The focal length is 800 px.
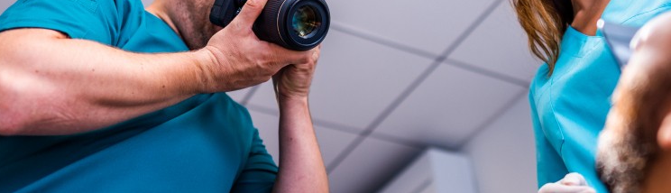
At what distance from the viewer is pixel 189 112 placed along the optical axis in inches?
47.6

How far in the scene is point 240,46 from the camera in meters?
1.15

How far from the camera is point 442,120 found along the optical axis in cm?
360

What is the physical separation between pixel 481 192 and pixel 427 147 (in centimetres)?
35

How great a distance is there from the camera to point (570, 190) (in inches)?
38.7

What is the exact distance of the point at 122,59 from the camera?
1.05 meters

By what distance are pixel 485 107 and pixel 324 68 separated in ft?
2.58

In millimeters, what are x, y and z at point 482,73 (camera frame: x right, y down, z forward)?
(612, -95, 3273)

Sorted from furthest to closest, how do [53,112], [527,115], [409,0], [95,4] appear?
[527,115]
[409,0]
[95,4]
[53,112]

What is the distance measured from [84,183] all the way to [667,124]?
0.76 m

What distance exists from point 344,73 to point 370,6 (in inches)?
17.5

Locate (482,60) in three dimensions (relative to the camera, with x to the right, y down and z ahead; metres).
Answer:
(0.60, -0.14, 3.19)

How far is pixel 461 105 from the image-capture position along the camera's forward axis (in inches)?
138

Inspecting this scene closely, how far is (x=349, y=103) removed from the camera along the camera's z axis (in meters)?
3.46

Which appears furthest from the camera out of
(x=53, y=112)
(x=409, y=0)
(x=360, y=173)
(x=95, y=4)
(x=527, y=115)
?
(x=360, y=173)

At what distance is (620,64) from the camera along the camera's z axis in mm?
780

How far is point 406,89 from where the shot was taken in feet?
11.1

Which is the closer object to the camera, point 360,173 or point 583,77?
point 583,77

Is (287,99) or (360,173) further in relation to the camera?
(360,173)

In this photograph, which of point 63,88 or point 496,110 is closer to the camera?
point 63,88

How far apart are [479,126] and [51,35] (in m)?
2.84

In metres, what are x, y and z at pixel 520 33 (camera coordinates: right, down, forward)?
(0.72, -0.24, 3.04)

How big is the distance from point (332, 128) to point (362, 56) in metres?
0.57
